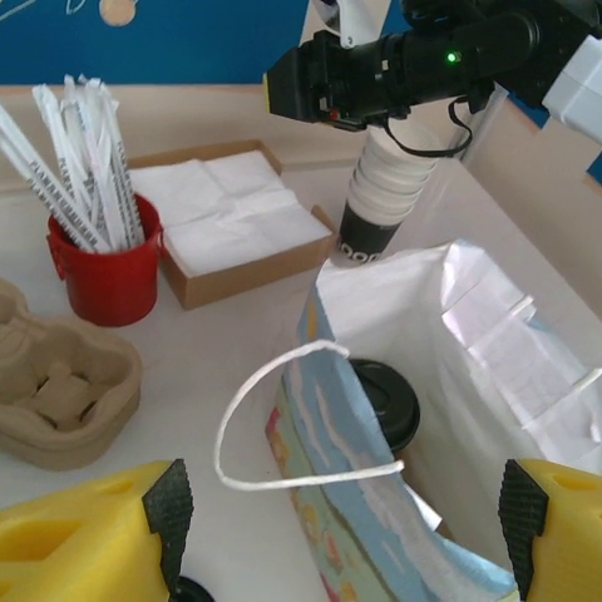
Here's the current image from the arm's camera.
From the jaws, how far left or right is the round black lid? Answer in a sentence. It's 1.7 inches right.
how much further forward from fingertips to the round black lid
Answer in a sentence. That'd be 10.2 inches.
